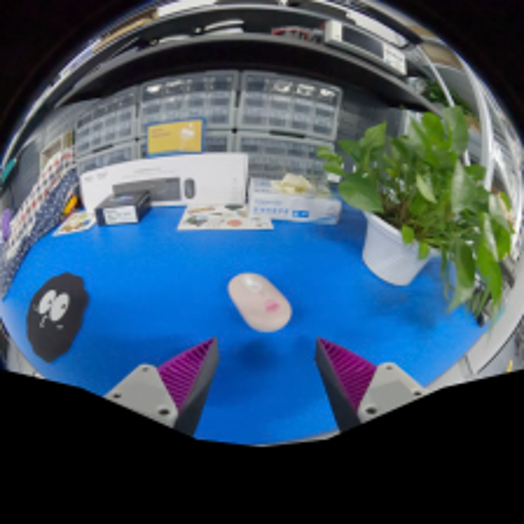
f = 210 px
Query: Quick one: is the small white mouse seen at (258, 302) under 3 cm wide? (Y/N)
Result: N
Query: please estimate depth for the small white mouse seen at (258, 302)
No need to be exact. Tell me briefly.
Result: The small white mouse seen at (258, 302) sits 24 cm from the camera.
